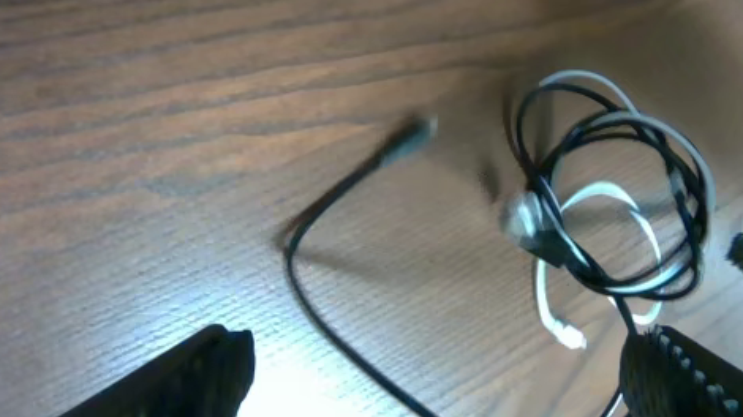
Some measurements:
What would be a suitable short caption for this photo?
Cables on a wooden surface
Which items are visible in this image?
Black cable with connector, coiled black and white cables, wooden surface, dark gripper fingers
Forward distance along the gripper's axis, fingertips to the free plug @ (413, 131)? Report lengths in cm.
roughly 18.6 centimetres
Figure out whether the free plug @ (413, 131) lies left or right of the hand.
left
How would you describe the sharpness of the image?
Somewhat blurry
